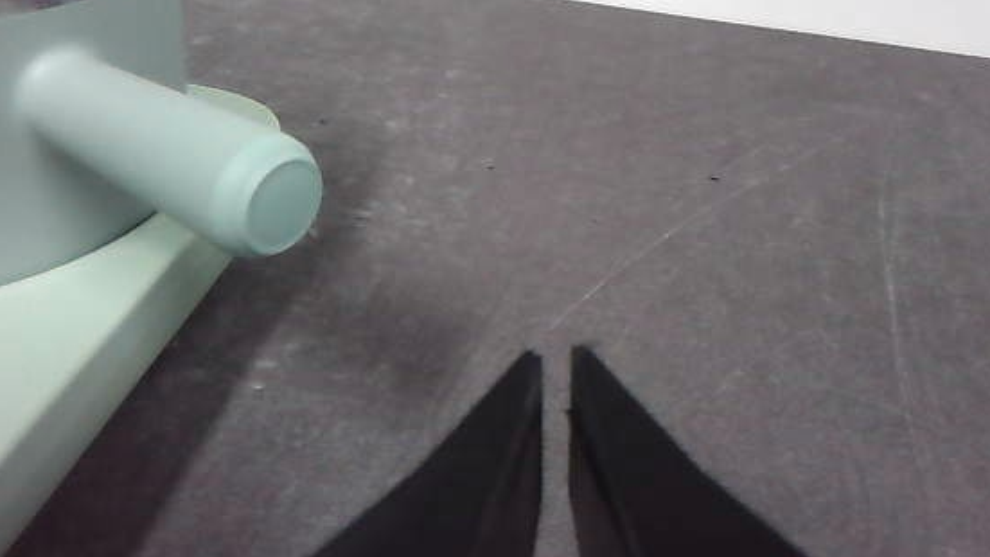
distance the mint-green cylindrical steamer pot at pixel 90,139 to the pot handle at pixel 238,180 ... 0.052 m.
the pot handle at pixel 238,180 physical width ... 0.028 m.
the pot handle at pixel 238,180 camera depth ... 0.187 m.
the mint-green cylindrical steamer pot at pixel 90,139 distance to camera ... 0.209 m.
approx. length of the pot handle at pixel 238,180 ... 0.088 m.
